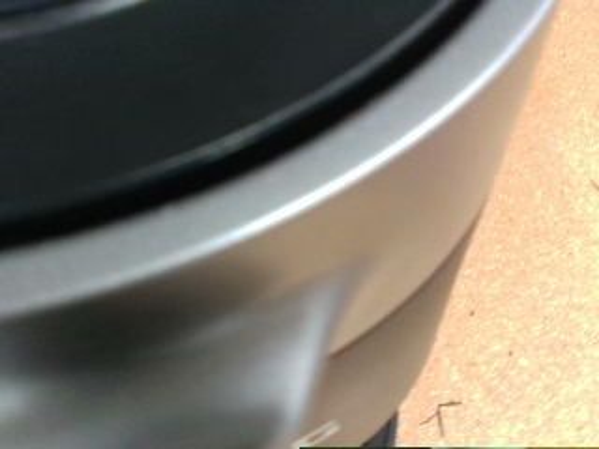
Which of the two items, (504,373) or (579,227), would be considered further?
(579,227)

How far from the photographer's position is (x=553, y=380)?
331mm

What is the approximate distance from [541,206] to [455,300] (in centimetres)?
9.3

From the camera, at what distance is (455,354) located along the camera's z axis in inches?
13.45

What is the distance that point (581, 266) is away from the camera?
1.197 feet

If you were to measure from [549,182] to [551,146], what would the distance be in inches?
1.23

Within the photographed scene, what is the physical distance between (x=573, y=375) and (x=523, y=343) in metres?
0.03

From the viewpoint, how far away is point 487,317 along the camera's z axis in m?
0.35

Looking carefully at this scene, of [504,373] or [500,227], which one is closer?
[504,373]

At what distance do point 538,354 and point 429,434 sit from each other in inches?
3.19

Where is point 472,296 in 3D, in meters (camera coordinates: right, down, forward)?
(0.102, 0.045, 0.359)

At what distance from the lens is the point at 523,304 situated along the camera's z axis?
355mm

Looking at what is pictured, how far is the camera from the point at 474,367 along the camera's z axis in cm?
33.7

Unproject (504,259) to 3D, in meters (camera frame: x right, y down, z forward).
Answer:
(0.126, 0.023, 0.371)

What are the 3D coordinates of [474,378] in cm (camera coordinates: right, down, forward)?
(9.6, 9.0, 33.4)

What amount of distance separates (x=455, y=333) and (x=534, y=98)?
0.20 m

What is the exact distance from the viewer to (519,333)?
34.6 cm

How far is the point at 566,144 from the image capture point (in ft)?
1.35

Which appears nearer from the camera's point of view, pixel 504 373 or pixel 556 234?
pixel 504 373

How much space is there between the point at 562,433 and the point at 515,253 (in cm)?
11.1

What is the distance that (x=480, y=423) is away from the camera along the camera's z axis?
1.055 feet
